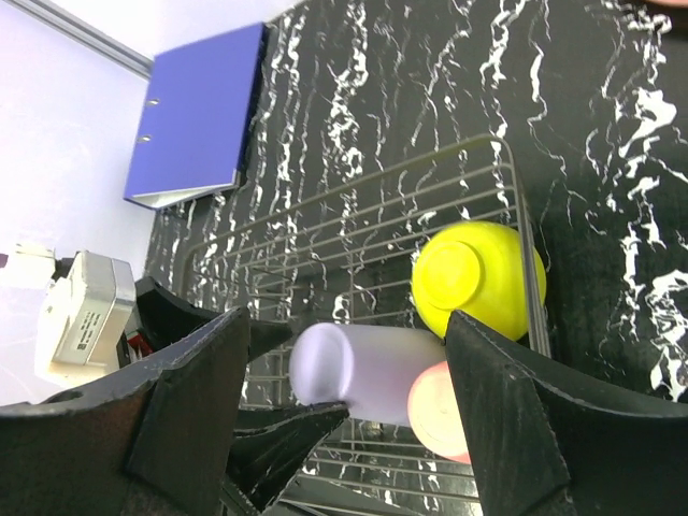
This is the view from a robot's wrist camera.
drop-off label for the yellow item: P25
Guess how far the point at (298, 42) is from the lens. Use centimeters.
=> about 67.8cm
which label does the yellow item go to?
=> P25
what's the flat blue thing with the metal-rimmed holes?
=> It looks like a blue ring binder or folder.
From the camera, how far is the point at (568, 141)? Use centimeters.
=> about 36.9cm
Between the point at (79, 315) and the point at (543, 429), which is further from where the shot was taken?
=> the point at (79, 315)
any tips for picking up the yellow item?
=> Grip it gently around its rounded sides and lift it straight up so it clears the wire rim.
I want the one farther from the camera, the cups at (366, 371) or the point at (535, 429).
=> the cups at (366, 371)
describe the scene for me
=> A wire rack with a few rounded, colored items in it sits on a black surface with white marble-like veining. Dark gripper fingers reach in from the bottom and another black and white gripper is at the left. A blue binder lies near the white area at the upper left.
